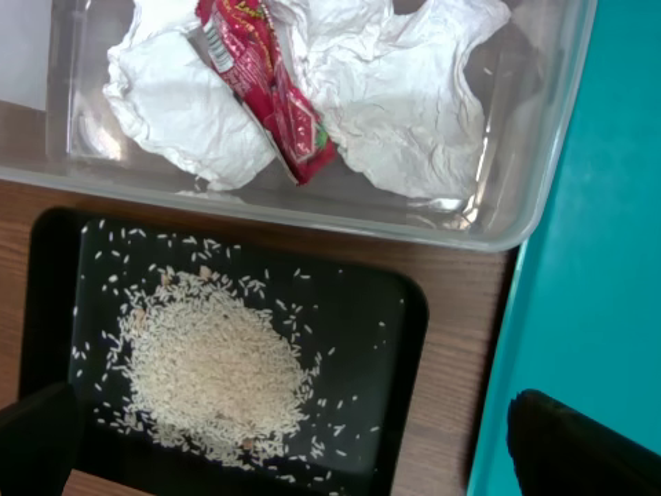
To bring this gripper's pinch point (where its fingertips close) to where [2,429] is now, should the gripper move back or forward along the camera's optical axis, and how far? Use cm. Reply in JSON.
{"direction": "back", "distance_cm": 2.8}

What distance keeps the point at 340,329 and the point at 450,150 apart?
136 mm

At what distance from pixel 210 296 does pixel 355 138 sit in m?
0.151

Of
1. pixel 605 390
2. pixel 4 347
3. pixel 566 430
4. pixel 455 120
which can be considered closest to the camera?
pixel 566 430

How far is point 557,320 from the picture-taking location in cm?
28.8

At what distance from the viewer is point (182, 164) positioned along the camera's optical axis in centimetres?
29.9

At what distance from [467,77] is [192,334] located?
0.825ft

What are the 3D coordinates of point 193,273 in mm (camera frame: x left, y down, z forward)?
(100, 18, 318)

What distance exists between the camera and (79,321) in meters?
0.336

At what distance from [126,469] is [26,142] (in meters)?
0.257

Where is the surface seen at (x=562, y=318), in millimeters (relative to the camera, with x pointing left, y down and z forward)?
(-143, 44, 288)

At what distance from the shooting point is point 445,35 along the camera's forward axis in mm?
262

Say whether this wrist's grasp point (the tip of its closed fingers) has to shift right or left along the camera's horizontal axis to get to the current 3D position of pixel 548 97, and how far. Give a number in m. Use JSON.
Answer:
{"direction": "right", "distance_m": 0.097}

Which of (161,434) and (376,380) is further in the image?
(161,434)

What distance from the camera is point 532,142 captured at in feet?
0.651

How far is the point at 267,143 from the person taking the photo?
0.892ft

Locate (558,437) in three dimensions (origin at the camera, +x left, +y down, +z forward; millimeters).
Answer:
(-40, 34, 82)

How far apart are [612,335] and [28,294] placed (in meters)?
0.387

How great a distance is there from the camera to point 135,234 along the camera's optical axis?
1.056 ft

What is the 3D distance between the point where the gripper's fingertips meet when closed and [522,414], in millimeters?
47

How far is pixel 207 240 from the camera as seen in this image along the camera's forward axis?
0.315m

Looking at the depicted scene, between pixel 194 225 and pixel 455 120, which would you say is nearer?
pixel 455 120

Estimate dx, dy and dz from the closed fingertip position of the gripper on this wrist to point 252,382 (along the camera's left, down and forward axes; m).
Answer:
(0.049, 0.063, 0.225)

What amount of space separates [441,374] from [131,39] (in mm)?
307

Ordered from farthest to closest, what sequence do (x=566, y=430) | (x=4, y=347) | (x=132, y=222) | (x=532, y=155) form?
(x=4, y=347) > (x=132, y=222) > (x=532, y=155) > (x=566, y=430)

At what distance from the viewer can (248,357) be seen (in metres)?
0.318
